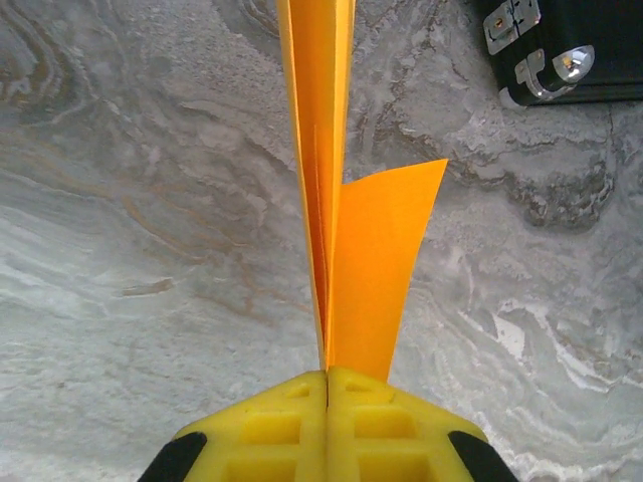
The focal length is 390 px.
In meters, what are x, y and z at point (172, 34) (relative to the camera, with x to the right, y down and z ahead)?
(-0.086, -0.118, 0.221)

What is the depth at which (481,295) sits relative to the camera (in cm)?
27.1

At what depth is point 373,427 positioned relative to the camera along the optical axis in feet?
0.237

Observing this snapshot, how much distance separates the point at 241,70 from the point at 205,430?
0.706 ft

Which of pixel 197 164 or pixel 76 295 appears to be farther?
pixel 197 164

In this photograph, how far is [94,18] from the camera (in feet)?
0.684

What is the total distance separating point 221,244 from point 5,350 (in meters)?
0.111

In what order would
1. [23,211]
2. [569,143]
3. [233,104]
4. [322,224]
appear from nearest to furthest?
[322,224]
[23,211]
[233,104]
[569,143]

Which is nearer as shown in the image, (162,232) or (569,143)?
(162,232)

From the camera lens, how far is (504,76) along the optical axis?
27.1 cm

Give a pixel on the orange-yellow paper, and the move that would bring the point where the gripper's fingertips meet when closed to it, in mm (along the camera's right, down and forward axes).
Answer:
(330, 151), offset (1, -55, -6)

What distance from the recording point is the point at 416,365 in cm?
24.9

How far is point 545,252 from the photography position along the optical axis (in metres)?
0.294

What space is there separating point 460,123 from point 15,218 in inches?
10.81

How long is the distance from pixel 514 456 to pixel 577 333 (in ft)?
0.339

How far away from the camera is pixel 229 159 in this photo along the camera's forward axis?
0.736 feet

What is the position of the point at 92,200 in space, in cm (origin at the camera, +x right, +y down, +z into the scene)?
(-11.8, -2.1, 19.9)

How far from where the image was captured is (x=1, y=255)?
0.184m
